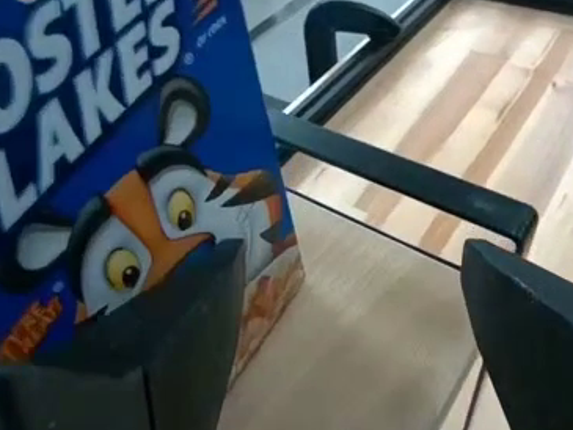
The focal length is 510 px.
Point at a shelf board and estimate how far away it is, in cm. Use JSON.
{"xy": [357, 280], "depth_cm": 14.6}
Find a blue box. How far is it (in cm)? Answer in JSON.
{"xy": [44, 124], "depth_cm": 6.5}
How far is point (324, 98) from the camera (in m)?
0.43
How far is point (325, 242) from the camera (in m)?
0.16
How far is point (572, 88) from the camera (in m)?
0.43
